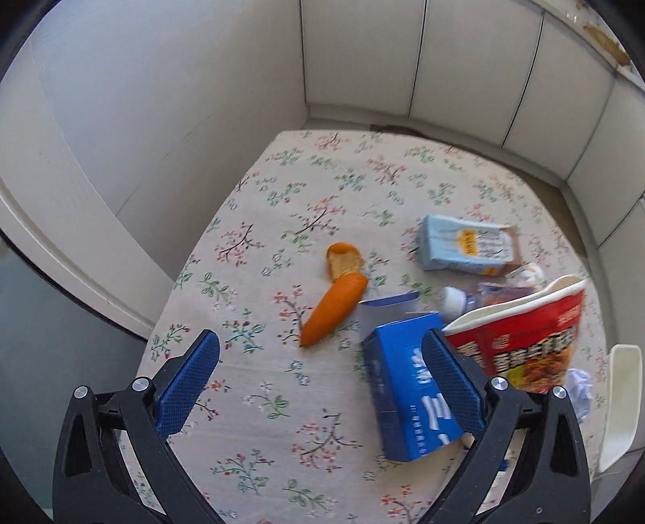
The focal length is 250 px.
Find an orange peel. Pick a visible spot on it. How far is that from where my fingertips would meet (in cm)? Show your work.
Where the fingertips would meet: pixel (321, 328), depth ≈ 13.1 cm
Orange peel: pixel (331, 304), depth ≈ 20.3 cm
Ahead = object depth − fingertip depth = 20.3 − 13.1 = 7.2 cm
Right of the fingertips ≈ 0.7 cm
Down from the fingertips ≈ -0.1 cm
Total distance = √(ahead² + right² + down²) = √(7.2² + 0.7² + (-0.1)²) = 7.2 cm
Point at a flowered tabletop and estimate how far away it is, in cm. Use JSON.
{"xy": [282, 194], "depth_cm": 30.1}
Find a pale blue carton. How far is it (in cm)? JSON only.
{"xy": [464, 246], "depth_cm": 22.0}
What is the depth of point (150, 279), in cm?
22.3
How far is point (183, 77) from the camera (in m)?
0.275
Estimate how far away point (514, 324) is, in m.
0.126
